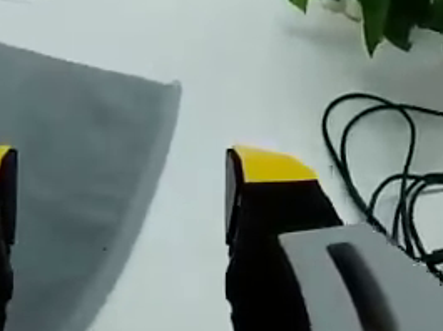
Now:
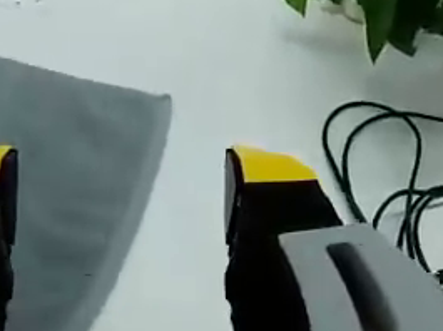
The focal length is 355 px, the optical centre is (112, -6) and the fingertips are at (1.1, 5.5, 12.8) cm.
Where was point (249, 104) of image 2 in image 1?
[252, 96]
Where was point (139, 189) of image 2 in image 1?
[148, 173]
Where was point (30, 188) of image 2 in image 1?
[42, 176]
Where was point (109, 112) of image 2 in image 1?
[120, 100]
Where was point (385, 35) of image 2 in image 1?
[381, 30]
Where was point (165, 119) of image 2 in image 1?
[174, 107]
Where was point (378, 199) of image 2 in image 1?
[374, 182]
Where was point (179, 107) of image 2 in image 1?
[186, 96]
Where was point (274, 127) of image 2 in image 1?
[276, 119]
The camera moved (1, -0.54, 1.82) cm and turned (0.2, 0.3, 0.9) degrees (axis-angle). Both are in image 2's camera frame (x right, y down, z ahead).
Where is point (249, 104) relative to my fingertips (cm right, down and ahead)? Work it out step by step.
Same point in image 1: (252, 96)
Lens distortion: too large to triangulate
Estimated depth ≈ 31.8 cm
Right of the camera ≈ 13.5 cm
Down from the camera ≈ 10.8 cm
Offset = (right, down, depth) - fingertips = (13.5, 10.8, 31.8) - (1.1, 5.5, 12.8) = (12.4, 5.3, 19.0) cm
Would the fingertips close on that exact spot? no
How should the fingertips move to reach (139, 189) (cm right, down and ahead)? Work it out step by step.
Same point in image 1: (148, 173)
Lens distortion: too large to triangulate
Estimated depth ≈ 23.3 cm
Right of the camera ≈ 2.0 cm
Down from the camera ≈ 14.5 cm
Offset = (right, down, depth) - fingertips = (2.0, 14.5, 23.3) - (1.1, 5.5, 12.8) = (0.9, 9.0, 10.5) cm
Would the fingertips close on that exact spot? no
